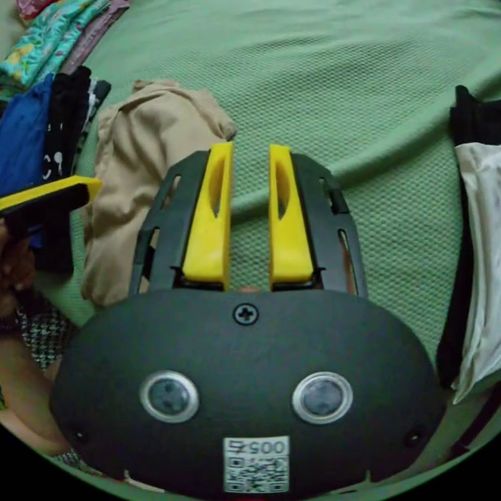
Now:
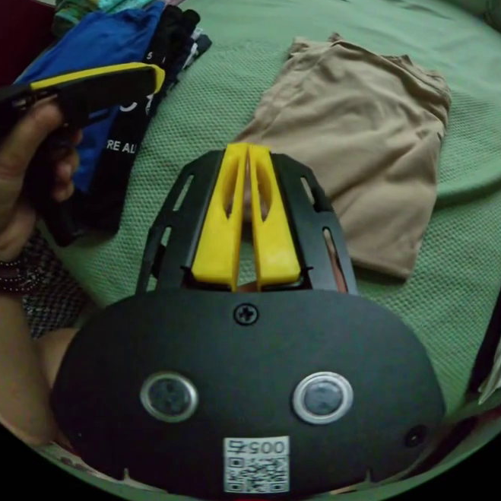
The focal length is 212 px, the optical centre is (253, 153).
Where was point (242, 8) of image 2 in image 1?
[141, 35]
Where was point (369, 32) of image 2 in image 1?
[259, 13]
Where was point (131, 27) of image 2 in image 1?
[37, 103]
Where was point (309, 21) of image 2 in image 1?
[198, 26]
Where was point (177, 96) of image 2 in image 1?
[89, 148]
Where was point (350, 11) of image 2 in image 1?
out of view
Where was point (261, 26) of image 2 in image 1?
[153, 50]
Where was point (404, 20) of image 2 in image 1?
out of view
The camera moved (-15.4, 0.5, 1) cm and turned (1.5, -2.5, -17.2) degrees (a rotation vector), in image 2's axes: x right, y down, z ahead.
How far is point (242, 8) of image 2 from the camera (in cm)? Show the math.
Same point in image 1: (141, 35)
Lens distortion: too large to triangulate
Depth ≈ 51.6 cm
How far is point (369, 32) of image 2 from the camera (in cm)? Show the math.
Same point in image 1: (259, 13)
Lens distortion: too large to triangulate
Depth ≈ 41.7 cm
